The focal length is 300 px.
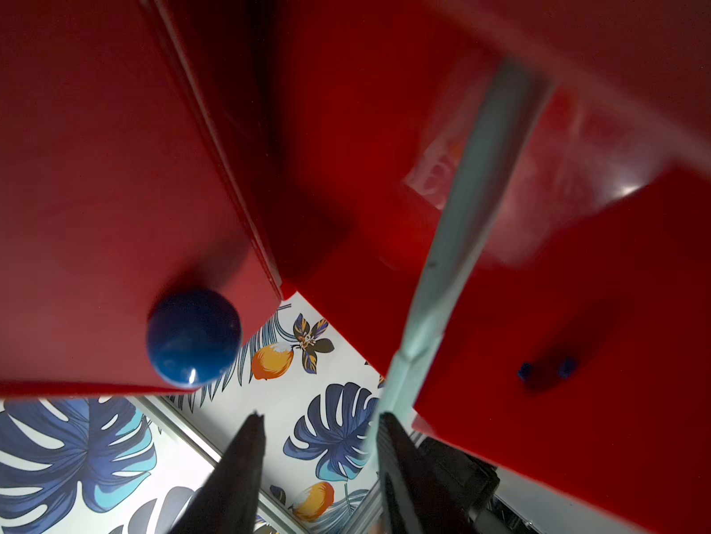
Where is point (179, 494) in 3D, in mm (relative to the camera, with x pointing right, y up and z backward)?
(-319, -382, -513)

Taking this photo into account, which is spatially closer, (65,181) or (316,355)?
(65,181)

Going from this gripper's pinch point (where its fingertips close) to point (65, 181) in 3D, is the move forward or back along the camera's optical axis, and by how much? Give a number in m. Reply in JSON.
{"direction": "back", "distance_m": 0.044}

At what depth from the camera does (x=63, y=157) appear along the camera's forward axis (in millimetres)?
50

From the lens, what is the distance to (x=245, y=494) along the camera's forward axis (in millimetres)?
70

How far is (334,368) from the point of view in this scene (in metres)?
0.661

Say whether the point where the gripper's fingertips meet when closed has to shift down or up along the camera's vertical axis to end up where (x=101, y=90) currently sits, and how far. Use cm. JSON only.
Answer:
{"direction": "up", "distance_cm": 7.9}

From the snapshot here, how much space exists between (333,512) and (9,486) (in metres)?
0.579

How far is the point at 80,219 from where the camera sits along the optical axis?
0.188 feet

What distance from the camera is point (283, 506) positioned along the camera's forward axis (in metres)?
0.604

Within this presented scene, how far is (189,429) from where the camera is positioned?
0.489 metres

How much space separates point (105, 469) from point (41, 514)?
0.309 ft

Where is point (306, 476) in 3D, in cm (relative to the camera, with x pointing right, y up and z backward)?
(-10.9, -41.6, -63.6)

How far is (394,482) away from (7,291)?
9.7cm

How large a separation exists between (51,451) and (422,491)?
2.104 ft

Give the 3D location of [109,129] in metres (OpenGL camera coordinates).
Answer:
(-0.049, 0.026, -0.054)

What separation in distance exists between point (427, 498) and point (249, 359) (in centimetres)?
55.6

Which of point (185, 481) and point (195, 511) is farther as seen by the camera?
point (185, 481)

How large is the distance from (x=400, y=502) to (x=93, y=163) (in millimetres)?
99

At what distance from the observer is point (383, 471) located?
3.35 inches

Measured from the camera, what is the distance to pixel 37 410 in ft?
1.340

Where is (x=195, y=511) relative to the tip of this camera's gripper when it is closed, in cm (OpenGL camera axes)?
(-2.1, 0.4, 4.0)

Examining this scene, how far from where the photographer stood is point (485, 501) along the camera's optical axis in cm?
38.8

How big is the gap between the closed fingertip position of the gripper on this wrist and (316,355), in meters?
0.561
